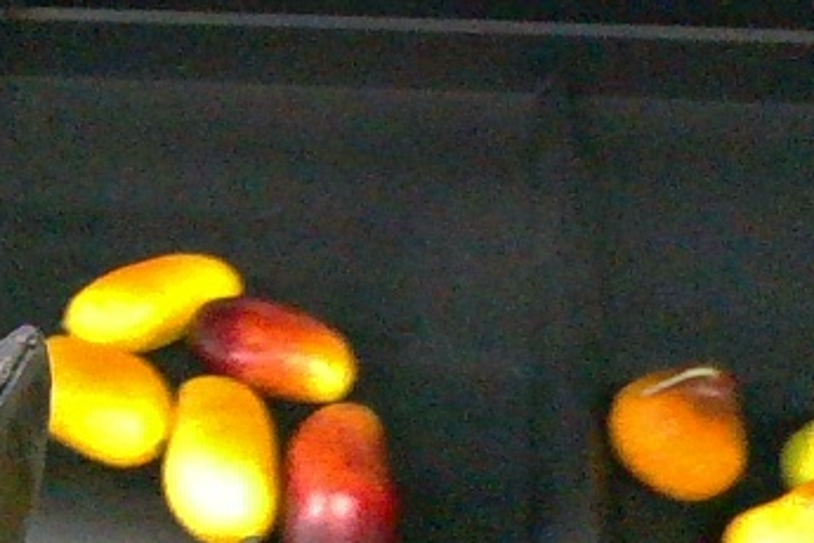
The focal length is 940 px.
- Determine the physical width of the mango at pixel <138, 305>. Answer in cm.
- It's about 6.1 centimeters across.
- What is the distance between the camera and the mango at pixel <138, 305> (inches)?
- Around 25.5 inches.
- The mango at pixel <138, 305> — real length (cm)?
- It's 12.3 centimeters long.
